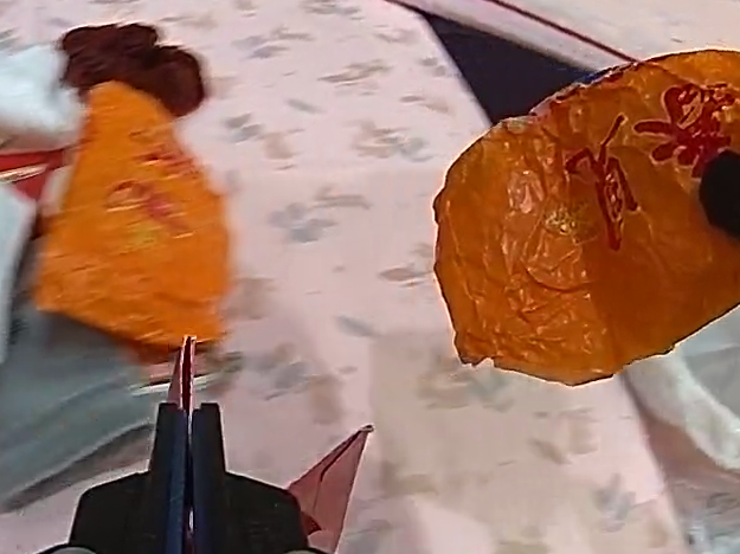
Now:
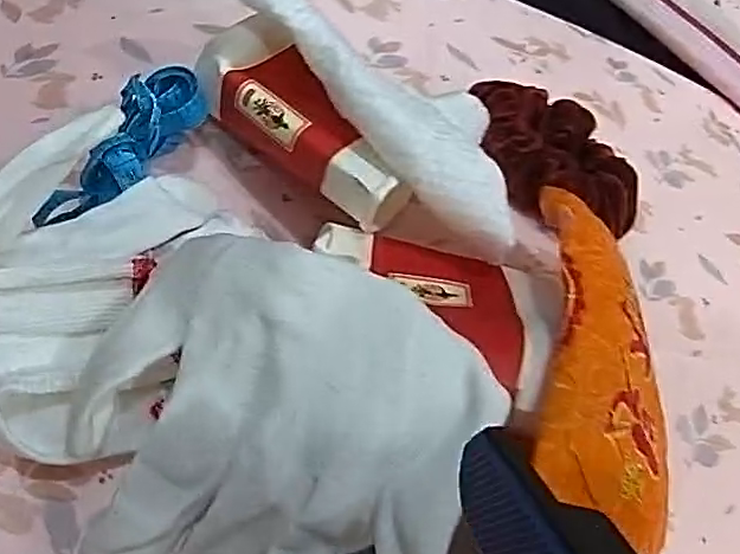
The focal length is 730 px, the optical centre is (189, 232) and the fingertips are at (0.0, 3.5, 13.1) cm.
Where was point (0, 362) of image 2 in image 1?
out of view
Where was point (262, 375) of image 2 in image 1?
out of view
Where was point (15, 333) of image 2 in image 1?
out of view
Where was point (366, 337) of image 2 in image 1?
out of view
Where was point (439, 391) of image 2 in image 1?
out of view
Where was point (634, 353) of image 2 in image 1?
[145, 161]
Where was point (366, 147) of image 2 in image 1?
out of view
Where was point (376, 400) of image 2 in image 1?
out of view
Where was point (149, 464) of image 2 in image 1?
out of view
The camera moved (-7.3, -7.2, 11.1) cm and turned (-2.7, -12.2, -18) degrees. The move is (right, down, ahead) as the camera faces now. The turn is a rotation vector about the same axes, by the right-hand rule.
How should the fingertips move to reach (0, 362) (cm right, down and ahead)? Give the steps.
Match in image 1: out of view, so can't triangulate
Depth ≈ 20.2 cm
Right of the camera ≈ -5.4 cm
Down from the camera ≈ 3.7 cm
From the fingertips = (right, down, depth) - fingertips = (-5.4, 3.7, 20.2) - (0.0, 3.5, 13.1) = (-5.4, 0.2, 7.1) cm
Would closing now pinch that exact spot? no
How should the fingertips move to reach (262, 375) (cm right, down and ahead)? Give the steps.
Match in image 1: out of view, so can't triangulate
Depth ≈ 17.3 cm
Right of the camera = (x - centre x) · depth / focal length = (262 - 189) · 17.3 / 730 = 1.7 cm
Down from the camera = (y - centre y) · depth / focal length = (375 - 232) · 17.3 / 730 = 3.4 cm
From the fingertips = (right, down, depth) - fingertips = (1.7, 3.4, 17.3) - (0.0, 3.5, 13.1) = (1.7, -0.1, 4.2) cm
Would closing now pinch that exact spot? no
